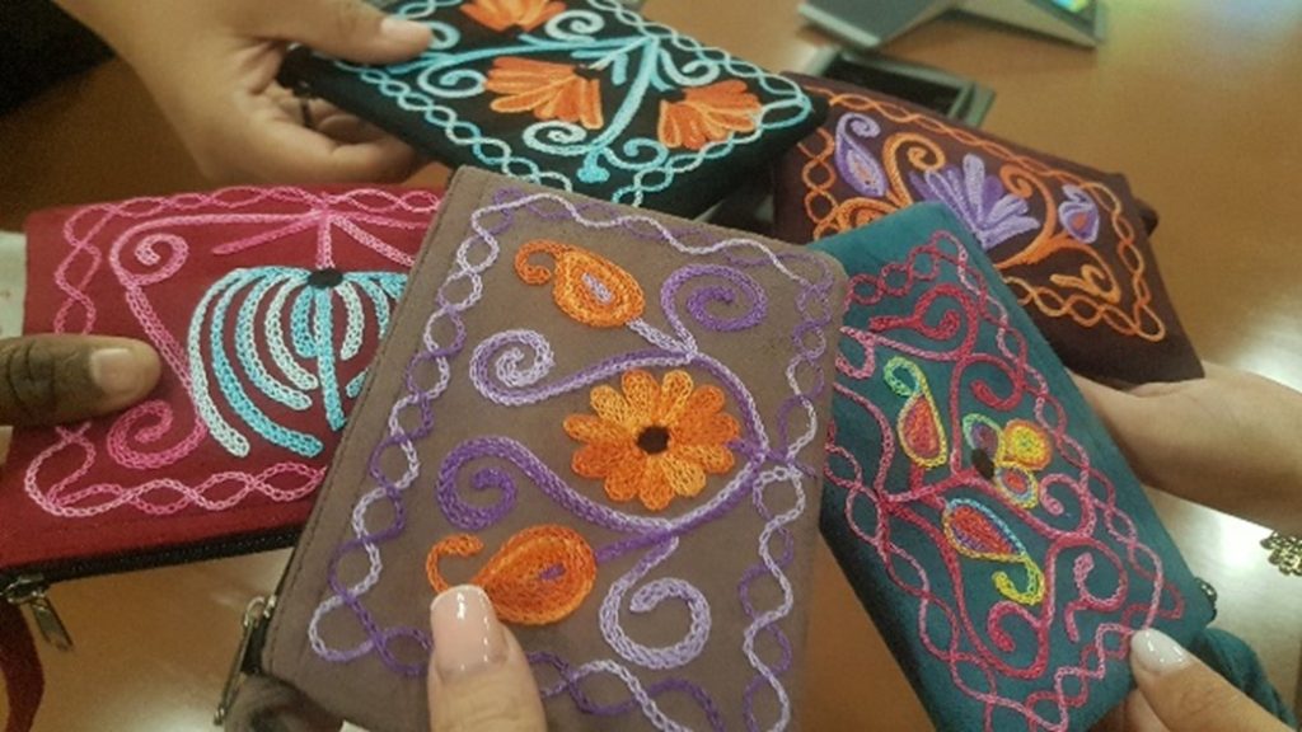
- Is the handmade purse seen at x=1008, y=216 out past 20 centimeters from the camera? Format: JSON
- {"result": true}
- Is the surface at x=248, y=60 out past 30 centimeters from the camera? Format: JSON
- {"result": true}
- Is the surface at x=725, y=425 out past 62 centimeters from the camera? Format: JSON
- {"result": false}
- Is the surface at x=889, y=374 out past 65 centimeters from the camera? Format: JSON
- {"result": false}
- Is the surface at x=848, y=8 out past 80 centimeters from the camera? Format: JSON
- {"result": false}
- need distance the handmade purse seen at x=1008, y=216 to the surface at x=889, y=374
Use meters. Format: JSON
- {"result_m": 0.090}
